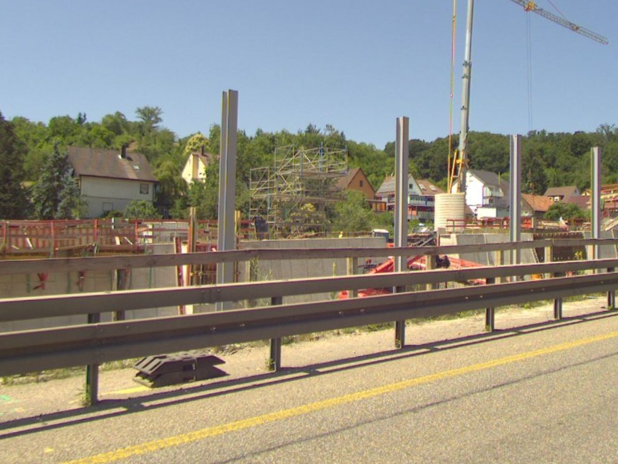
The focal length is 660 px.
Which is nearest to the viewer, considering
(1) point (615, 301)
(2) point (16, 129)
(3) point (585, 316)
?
(3) point (585, 316)

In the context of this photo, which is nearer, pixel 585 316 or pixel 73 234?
pixel 585 316

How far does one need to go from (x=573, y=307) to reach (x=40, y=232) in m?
24.7

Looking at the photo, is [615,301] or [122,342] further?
[122,342]

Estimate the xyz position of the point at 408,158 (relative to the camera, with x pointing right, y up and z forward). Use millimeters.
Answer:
(2343, 1669, 15522)

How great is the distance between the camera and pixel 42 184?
196 feet

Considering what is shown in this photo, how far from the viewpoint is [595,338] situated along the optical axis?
881cm

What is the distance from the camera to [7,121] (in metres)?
54.3

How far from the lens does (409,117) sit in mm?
15544

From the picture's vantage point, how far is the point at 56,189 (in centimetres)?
5971

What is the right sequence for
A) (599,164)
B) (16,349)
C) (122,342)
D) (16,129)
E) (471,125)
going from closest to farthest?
(599,164) → (16,349) → (122,342) → (16,129) → (471,125)

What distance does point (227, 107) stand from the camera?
12234 mm

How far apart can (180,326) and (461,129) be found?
152 ft

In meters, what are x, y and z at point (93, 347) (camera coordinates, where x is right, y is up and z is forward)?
(-10.25, -5.26, 31.07)

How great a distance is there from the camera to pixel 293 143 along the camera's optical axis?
51163 millimetres

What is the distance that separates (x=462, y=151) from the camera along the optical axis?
233 ft

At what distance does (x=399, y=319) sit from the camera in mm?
8105

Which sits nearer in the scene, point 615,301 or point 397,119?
point 615,301

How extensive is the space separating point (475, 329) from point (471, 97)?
216 feet

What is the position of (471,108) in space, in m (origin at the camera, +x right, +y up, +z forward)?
(17.56, 12.91, 71.68)

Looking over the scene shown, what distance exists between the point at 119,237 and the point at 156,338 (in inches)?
203

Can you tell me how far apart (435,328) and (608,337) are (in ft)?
7.41

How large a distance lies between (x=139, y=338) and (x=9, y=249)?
26.5 feet
